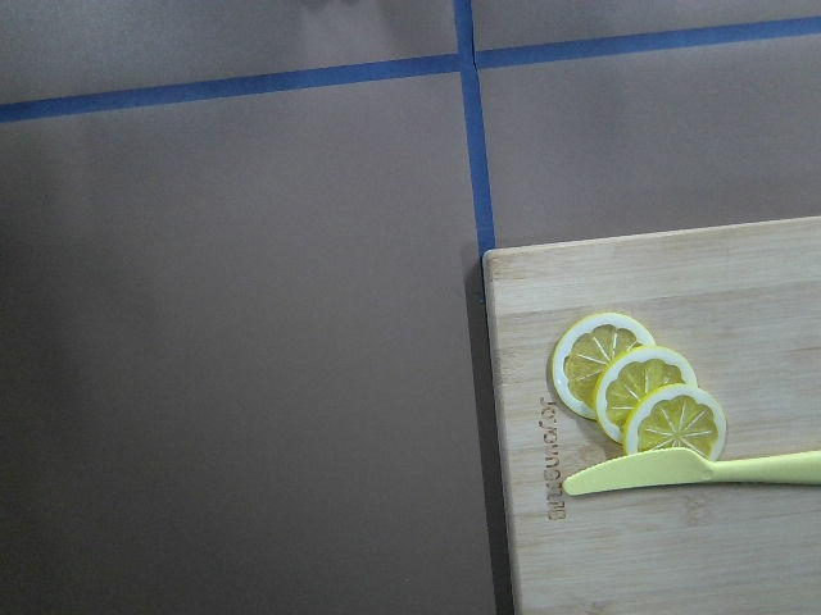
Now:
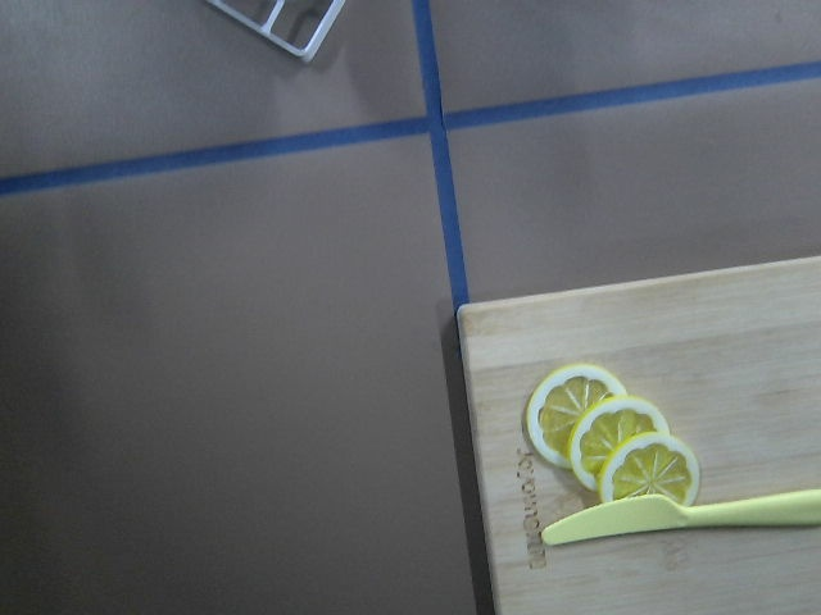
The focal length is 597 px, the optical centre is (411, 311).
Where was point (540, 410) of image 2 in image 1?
[566, 358]
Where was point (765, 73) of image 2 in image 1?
[806, 21]
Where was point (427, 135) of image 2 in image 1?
[458, 73]
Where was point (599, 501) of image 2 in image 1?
[623, 453]
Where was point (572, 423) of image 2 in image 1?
[599, 372]
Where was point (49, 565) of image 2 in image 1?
[56, 506]
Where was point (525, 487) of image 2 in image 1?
[547, 437]
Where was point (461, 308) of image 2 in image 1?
[487, 252]
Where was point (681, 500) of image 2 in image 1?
[707, 454]
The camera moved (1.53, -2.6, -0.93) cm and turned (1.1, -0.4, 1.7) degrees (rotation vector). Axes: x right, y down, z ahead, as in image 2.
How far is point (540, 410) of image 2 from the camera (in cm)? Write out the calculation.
Same point in image 1: (566, 358)
Lens distortion: small
Without the rotation = (566, 358) rotated by (-1.1, 0.4, -1.7) degrees = (572, 365)
Shift in y = 365 - 410 = -45 px
Pixels from centre = 365 - 311 = 54 px
Depth = (focal length · move down - pixels from centre · move ahead) / shift = (597 · (-2.6) - 54 · (-0.93)) / (-45) = (-1552.2 - (-50.22)) / (-45) = -1501.98 / (-45) = 33.4 cm
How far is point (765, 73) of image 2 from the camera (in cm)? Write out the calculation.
Same point in image 1: (806, 21)
Lens distortion: small
Without the rotation = (806, 21) rotated by (-1.1, 0.4, -1.7) degrees = (800, 22)
Shift in y = 22 - 73 = -51 px
Pixels from centre = 22 - 311 = -289 px
Depth = (focal length · move down - pixels from centre · move ahead) / shift = (597 · (-2.6) - (-289) · (-0.93)) / (-51) = (-1552.2 - 268.77) / (-51) = -1820.97 / (-51) = 35.7 cm
